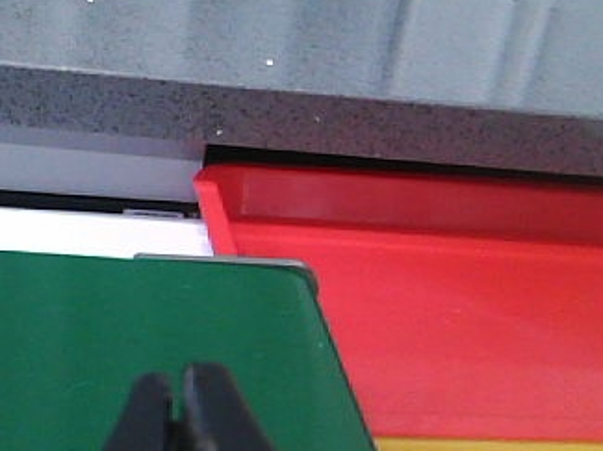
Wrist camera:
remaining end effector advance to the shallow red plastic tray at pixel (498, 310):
36 cm.
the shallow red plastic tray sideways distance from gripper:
Right: 17 cm.
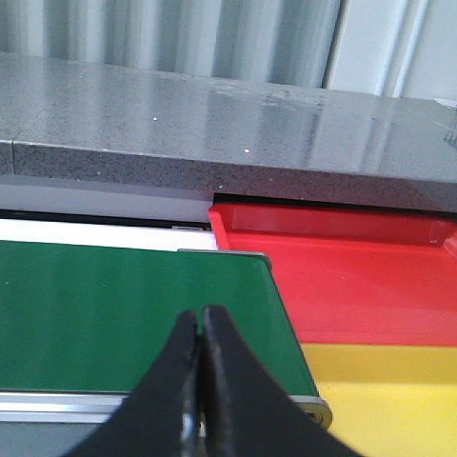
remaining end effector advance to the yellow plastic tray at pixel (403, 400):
19 cm.
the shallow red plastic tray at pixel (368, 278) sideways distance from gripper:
Right: 18 cm.
